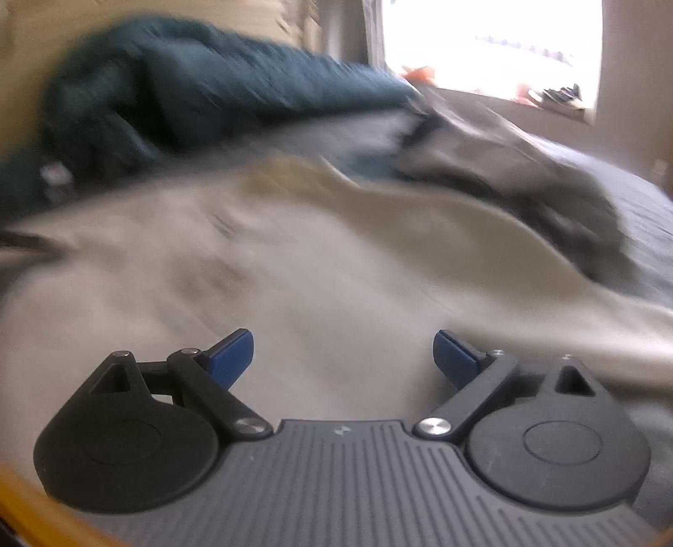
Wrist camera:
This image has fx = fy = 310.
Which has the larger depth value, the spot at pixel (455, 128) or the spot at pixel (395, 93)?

The farther one is the spot at pixel (395, 93).

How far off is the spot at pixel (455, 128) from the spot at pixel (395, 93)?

Looks like 98.3 centimeters.

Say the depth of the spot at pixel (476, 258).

About 24.9 centimeters.

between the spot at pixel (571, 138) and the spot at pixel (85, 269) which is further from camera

I think the spot at pixel (571, 138).

